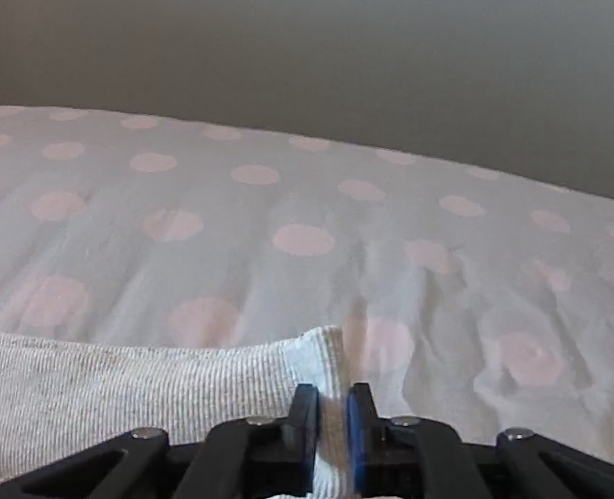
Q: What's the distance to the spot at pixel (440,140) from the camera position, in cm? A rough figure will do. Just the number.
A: 162
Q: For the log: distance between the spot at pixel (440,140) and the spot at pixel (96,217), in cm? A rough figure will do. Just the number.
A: 129
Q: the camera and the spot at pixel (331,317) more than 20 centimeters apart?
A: Yes
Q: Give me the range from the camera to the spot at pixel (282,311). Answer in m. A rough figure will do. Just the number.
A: 0.48
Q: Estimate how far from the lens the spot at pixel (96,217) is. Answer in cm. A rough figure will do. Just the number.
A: 57
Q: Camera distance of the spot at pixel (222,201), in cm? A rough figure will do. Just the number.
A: 65
